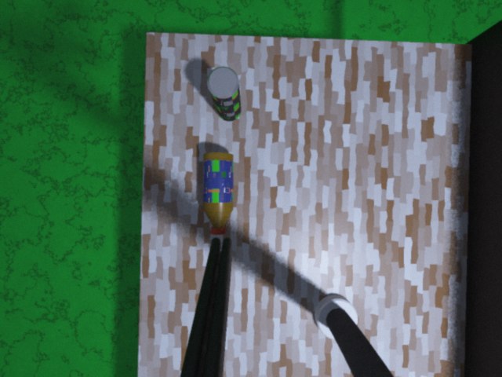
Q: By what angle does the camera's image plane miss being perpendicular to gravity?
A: Approximately 1°.
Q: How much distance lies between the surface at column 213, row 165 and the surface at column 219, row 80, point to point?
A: Approximately 0.151 meters.
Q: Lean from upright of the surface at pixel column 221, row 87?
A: Approximately 90°.
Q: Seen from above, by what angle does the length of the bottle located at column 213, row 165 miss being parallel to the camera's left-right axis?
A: Approximately 90°.
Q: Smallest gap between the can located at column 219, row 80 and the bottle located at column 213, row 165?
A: Approximately 0.078 meters.
